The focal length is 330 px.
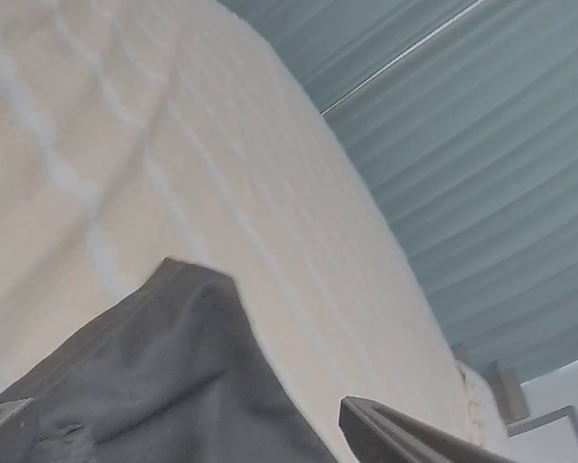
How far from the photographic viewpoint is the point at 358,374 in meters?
0.35

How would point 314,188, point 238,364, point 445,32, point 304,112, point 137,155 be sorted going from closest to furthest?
point 238,364, point 137,155, point 314,188, point 304,112, point 445,32

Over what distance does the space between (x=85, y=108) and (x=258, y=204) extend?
187 mm

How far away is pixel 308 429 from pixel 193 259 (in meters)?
0.14

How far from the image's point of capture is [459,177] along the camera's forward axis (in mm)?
1439

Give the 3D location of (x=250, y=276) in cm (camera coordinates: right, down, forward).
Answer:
(-2.9, 3.5, 25.3)

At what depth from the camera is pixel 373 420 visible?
8.7 centimetres

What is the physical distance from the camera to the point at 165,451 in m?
0.12

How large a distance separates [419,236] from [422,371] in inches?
39.56

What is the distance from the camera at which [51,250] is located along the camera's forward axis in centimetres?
11.7

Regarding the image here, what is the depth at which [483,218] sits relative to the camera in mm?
1461

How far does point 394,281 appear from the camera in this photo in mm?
774

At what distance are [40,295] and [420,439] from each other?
0.460 feet

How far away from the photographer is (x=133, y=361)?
0.12m

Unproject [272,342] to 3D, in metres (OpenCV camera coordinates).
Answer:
(-0.010, 0.081, 0.238)

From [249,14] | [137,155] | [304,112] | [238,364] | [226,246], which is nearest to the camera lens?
[238,364]

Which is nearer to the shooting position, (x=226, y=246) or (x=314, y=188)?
(x=226, y=246)

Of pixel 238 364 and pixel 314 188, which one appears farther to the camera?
pixel 314 188

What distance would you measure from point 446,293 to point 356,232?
1.20m

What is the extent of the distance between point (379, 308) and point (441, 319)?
1.33 meters

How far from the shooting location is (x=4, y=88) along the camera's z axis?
0.13 m

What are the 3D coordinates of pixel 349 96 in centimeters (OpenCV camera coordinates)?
(28.8, -59.4, 146.8)

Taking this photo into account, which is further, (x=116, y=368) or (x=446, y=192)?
(x=446, y=192)
